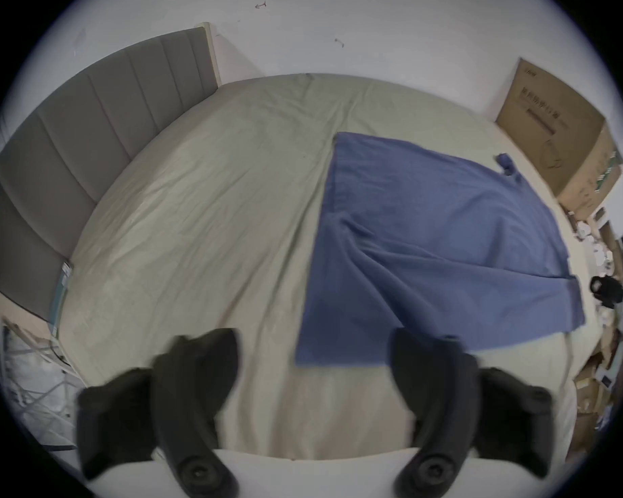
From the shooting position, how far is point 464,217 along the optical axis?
22.3cm

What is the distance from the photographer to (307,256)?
19.6 cm

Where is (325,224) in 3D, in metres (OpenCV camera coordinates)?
(0.015, -0.028, 0.213)

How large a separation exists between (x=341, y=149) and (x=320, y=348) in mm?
287

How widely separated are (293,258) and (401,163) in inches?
9.28

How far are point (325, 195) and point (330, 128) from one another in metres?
0.189

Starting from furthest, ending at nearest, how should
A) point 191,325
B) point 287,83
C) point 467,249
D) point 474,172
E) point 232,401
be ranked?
point 287,83
point 474,172
point 467,249
point 191,325
point 232,401

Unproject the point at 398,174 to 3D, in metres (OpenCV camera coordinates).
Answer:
(0.132, -0.113, 0.259)

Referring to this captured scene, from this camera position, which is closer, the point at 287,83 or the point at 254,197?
the point at 254,197

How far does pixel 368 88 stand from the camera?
1.661ft

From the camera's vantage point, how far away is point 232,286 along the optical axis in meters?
0.181

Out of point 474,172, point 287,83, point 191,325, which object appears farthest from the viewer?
point 287,83

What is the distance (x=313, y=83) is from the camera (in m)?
0.520

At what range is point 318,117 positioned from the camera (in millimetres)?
352

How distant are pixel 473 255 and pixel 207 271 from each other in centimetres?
32.6

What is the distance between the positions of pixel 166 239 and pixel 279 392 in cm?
22.6

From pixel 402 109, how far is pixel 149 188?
25.44 inches

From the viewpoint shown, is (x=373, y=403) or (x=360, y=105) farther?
(x=360, y=105)

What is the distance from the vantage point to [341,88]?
0.487 meters

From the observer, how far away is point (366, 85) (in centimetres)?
52.9

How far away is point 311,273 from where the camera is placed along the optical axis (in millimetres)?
187

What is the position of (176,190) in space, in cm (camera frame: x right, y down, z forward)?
(-22.0, -9.5, 25.6)
